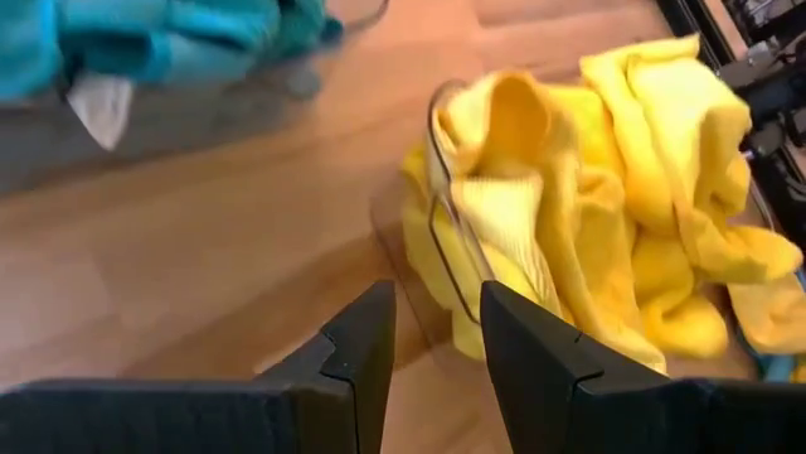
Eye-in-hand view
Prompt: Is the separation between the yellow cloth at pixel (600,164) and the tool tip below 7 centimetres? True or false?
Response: false

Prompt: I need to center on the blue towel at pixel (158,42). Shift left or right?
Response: I'd say left.

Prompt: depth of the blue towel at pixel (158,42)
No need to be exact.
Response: 14 centimetres.

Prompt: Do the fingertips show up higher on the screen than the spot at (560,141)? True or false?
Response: False.

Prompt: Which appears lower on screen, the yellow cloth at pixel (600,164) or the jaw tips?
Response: The jaw tips are lower in the photo.

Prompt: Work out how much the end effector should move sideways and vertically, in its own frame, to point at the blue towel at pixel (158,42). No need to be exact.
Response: It's 10 centimetres left and 7 centimetres up.

